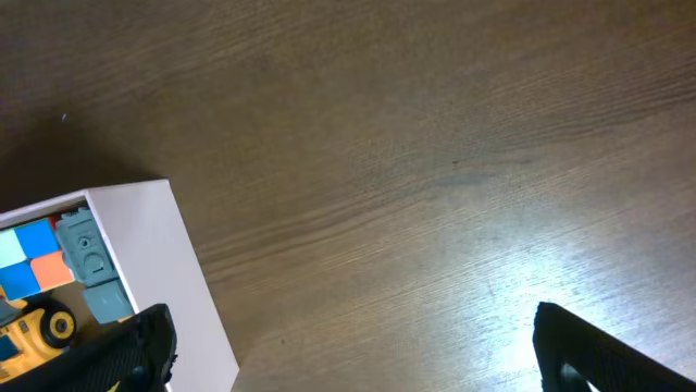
(1) Is the yellow toy vehicle left or right of the robot hand? Return JSON.
Solution: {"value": "left"}
(2) Tell me how much farther the gripper must advance to line up with the yellow toy vehicle. In centimeters, please. Return JSON.
Solution: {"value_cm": 13.4}
